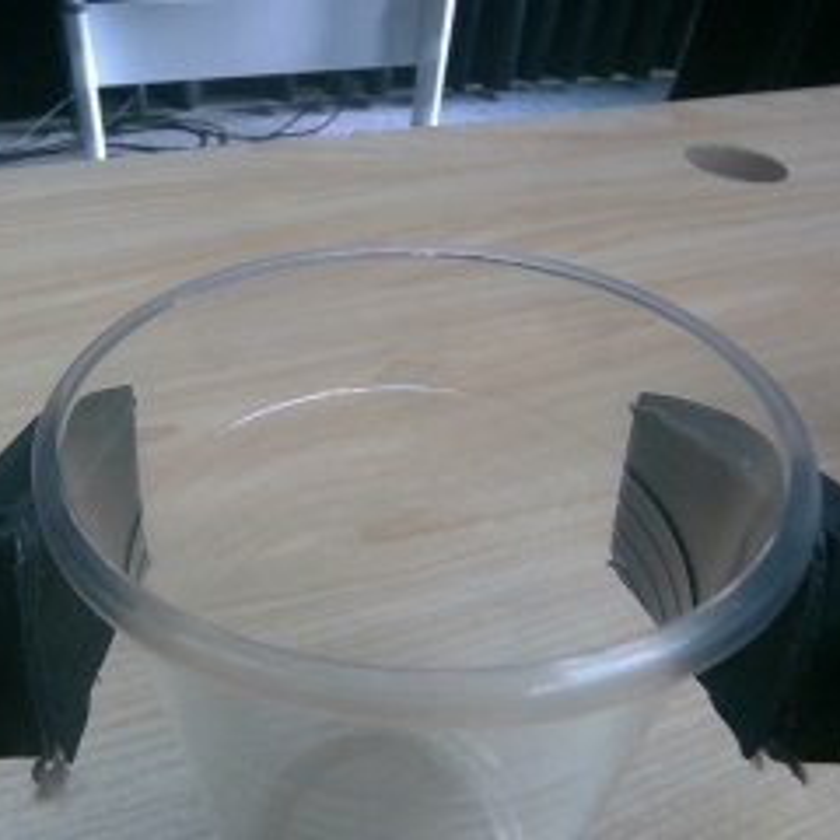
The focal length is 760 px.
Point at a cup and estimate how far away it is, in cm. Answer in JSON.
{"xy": [351, 411], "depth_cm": 14.8}
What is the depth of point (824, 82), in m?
1.26
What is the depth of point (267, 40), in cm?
154.2
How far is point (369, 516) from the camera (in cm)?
18.5
